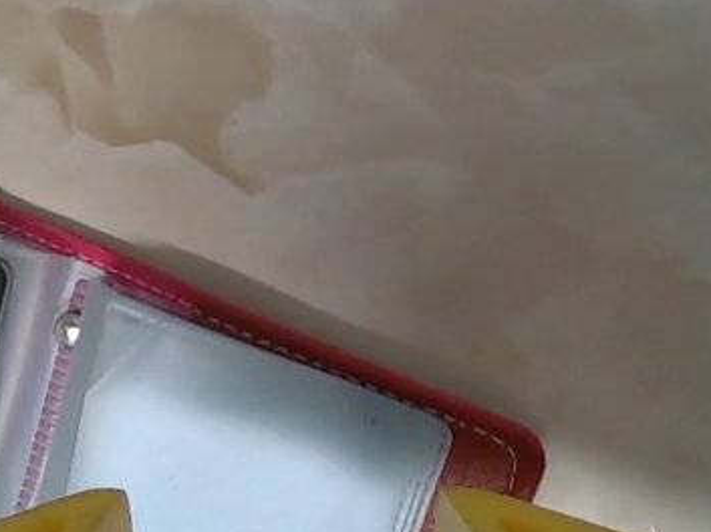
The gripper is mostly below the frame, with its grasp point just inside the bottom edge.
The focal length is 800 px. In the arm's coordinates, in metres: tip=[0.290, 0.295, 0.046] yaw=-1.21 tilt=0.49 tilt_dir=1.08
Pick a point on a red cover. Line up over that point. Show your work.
Red cover: pixel (494, 452)
Going straight down, the gripper lands at: (356, 430)
Offset right in the picture ≈ 0.022 m
Offset up in the picture ≈ -0.002 m
Picture right, in the arm's axes = (cos(yaw), sin(yaw)) = (cos(-1.21), sin(-1.21)) = (0.353, -0.936)
Picture up, in the arm's axes = (-sin(yaw), cos(yaw)) = (0.936, 0.353)
Move = offset right × picture right + offset up × picture up = 0.022 × (0.353, -0.936) + (-0.002) × (0.936, 0.353) = (0.006, -0.021) m
Goal = tip + move = (0.290, 0.295) + (0.006, -0.021) = (0.296, 0.274) m
Distance to move = √(0.006² + (-0.021)²) = 0.022 m
Already lined up (within 0.02 m)? 0.022 ≥ 0.02, so no
